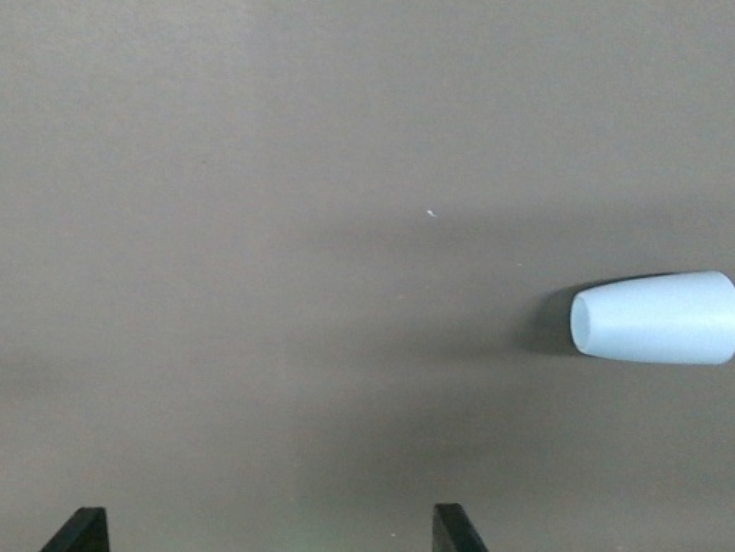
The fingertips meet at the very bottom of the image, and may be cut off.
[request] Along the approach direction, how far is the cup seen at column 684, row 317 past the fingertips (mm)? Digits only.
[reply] 262
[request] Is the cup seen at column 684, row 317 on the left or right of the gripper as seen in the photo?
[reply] right
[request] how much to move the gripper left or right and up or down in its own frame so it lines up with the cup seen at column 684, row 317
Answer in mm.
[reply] 297 right and 50 up
